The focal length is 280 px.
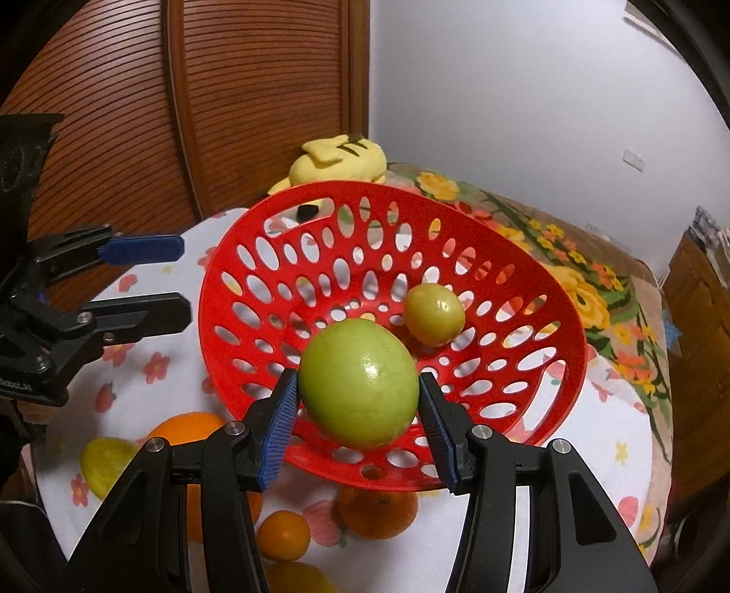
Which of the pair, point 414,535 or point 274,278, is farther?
point 274,278

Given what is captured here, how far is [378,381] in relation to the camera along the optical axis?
0.09 m

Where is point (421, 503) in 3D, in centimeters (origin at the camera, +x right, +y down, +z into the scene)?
(4.2, 13.4, 14.8)

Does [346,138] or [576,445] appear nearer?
[576,445]

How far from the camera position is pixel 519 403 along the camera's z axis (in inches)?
4.94

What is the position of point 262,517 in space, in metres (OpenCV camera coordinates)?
(-0.064, 0.143, 0.138)

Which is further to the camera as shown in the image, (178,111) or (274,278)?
(178,111)

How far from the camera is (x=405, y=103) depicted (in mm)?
1607

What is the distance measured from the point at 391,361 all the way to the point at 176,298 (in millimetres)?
90

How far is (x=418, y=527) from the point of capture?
5.36 inches

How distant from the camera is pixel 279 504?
0.481 feet

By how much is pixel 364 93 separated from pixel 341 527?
2198 mm

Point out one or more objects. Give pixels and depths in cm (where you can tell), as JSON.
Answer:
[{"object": "smaller green fruit", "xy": [435, 314], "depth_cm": 20.7}, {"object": "big green fruit", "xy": [359, 382], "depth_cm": 9.4}, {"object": "red basket", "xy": [256, 329]}]

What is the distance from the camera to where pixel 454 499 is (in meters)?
0.15

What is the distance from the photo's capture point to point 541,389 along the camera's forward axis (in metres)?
0.20

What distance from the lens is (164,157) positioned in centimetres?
56.2

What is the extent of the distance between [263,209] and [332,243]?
7.3cm

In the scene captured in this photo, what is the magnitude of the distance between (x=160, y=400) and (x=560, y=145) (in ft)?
6.68
